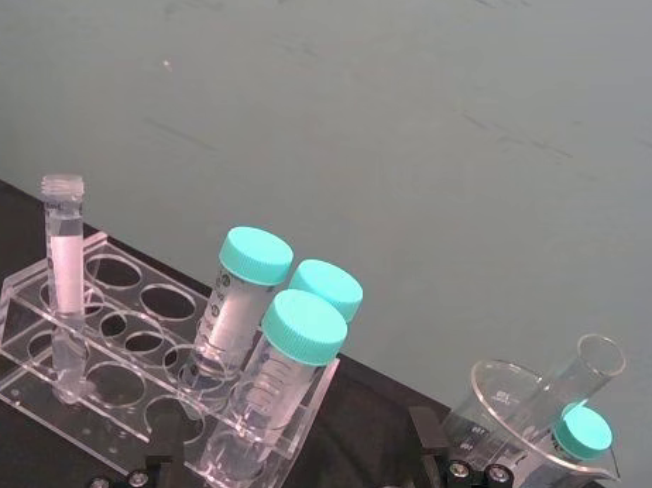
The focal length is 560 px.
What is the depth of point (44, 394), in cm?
28.9
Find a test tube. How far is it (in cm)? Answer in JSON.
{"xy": [64, 191], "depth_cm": 25.2}
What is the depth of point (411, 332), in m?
0.81
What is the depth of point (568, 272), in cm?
70.8
